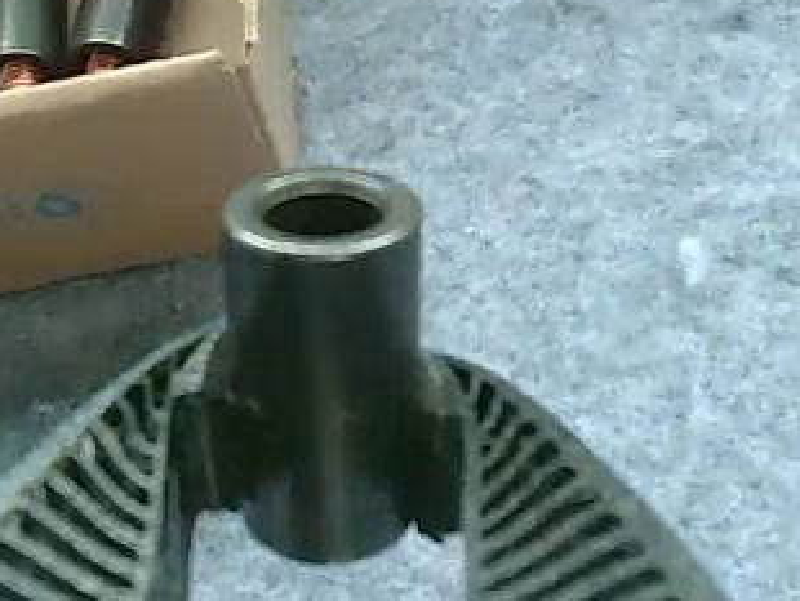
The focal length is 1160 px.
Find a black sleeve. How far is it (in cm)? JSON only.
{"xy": [316, 341], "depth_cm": 10.0}
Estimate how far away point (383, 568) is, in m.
0.18
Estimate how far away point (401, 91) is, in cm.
23.6
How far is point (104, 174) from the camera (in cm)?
19.5
